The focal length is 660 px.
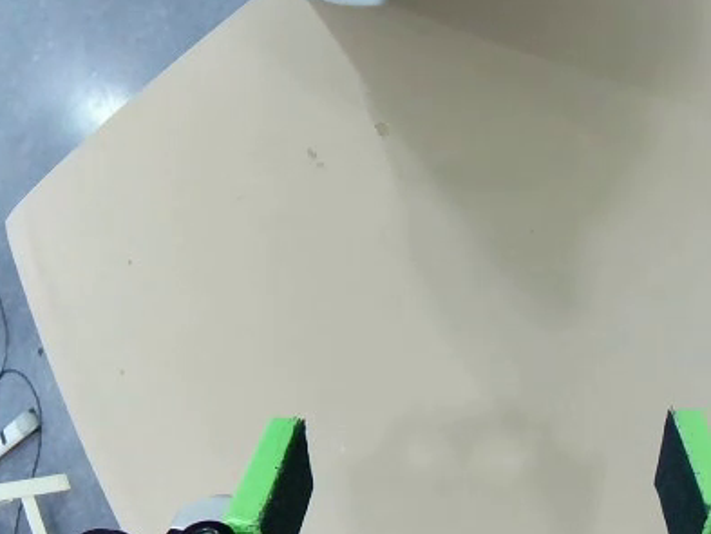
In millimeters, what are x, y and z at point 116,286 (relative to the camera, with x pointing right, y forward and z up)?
(-211, 554, -20)

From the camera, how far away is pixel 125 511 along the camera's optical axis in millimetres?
520

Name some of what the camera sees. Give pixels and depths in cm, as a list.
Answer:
- bench [520,228]: 43.8 cm

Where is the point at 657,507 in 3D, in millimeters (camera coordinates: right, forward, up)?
(195, 378, -161)

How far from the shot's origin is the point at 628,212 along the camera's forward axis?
1.355 ft

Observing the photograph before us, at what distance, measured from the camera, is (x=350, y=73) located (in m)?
0.503

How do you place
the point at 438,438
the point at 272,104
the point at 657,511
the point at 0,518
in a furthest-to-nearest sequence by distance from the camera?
1. the point at 0,518
2. the point at 272,104
3. the point at 438,438
4. the point at 657,511

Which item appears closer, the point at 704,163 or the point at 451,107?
the point at 704,163

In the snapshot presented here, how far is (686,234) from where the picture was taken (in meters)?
0.397

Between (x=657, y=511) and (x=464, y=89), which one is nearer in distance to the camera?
(x=657, y=511)

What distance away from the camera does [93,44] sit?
1805 mm

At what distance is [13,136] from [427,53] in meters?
1.831

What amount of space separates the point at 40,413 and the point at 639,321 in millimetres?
1715

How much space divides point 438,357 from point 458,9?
26.5cm

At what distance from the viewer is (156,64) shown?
1.692 metres

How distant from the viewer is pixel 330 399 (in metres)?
0.469

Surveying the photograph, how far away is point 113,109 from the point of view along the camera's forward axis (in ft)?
5.669

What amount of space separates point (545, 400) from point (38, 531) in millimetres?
1600
